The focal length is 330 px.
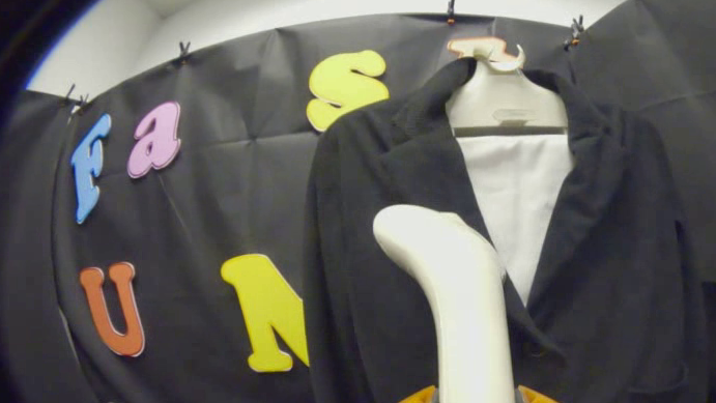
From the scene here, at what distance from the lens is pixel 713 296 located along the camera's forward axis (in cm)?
27.4

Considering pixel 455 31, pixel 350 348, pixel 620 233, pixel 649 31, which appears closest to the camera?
pixel 620 233

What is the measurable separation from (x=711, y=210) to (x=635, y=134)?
0.829 ft

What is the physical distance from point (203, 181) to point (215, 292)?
27.3cm

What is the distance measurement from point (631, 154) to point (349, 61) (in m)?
0.658

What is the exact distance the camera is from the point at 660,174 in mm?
245

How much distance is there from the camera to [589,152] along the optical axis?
0.848 feet

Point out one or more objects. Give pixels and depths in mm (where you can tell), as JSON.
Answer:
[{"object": "cream garment steamer", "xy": [465, 365], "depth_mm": 103}, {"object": "black jacket", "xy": [620, 293], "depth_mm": 224}, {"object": "pale hanger", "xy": [503, 102]}]

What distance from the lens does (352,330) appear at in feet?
0.994

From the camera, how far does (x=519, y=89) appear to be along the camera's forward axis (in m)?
0.317

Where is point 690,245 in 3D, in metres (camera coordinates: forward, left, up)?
(0.223, -0.350, -0.038)

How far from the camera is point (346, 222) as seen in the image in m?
0.311

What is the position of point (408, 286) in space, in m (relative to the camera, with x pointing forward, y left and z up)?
(0.270, -0.041, -0.081)

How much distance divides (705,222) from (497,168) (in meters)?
0.400

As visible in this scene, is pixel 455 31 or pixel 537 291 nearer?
pixel 537 291

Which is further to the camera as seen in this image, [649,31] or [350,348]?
[649,31]

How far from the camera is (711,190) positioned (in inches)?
11.69

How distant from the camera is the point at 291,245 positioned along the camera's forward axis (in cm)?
67.0
